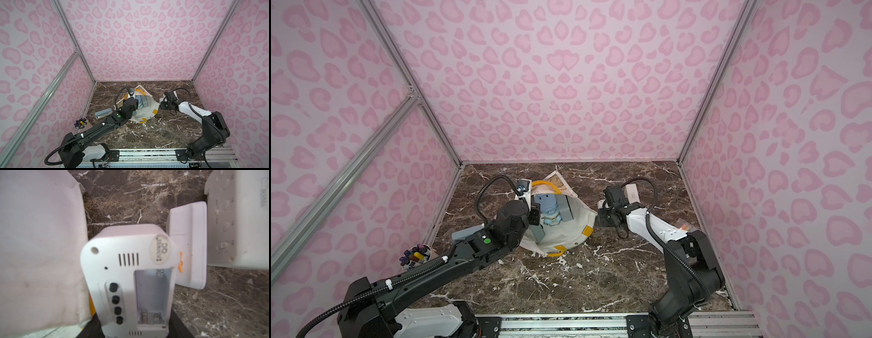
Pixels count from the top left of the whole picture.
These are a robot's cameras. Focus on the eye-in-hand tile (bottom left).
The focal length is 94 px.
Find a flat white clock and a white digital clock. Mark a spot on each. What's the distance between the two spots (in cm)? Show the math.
Flat white clock: at (189, 239), depth: about 11.0 cm
White digital clock: at (126, 263), depth: about 5.2 cm
Difference in the image plane: about 7.2 cm
Depth difference = 11.0 - 5.2 = 5.8 cm
Total distance = sqrt(difference in the image plane^2 + depth difference^2) = sqrt(7.2^2 + 5.8^2) = 9.2 cm
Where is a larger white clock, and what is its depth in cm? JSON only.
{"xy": [240, 221], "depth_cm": 9.7}
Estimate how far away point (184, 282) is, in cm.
11.1
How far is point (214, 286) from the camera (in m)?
0.15
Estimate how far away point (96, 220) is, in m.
0.20
